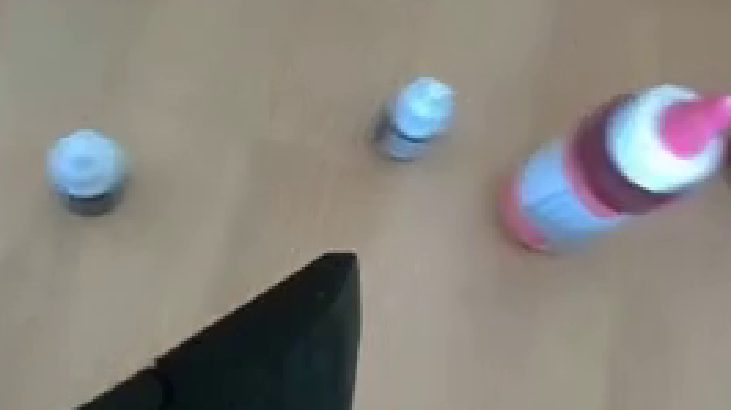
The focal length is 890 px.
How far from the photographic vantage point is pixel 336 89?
32.0 centimetres

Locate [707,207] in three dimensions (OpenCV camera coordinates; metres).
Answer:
(0.135, 0.001, 0.340)

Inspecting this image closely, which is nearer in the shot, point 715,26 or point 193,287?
point 193,287

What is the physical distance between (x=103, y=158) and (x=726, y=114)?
0.560ft

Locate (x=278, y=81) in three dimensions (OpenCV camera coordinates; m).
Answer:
(-0.029, -0.043, 0.316)

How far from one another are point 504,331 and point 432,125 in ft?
0.260

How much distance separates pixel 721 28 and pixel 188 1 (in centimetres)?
21.6

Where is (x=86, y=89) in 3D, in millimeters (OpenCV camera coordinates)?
(-89, -38, 303)

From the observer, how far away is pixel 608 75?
344mm

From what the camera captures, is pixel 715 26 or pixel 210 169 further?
pixel 715 26

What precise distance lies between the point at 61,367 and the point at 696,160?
0.640 ft

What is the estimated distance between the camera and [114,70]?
1.004ft

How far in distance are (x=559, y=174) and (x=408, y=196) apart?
0.206 feet

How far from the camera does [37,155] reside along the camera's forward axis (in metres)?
0.296

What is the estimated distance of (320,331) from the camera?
0.088 metres

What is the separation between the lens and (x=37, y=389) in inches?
11.09

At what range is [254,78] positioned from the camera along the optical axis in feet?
1.033

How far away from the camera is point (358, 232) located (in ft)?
1.018

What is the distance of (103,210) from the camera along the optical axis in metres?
0.294

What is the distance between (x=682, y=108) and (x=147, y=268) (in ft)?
0.563
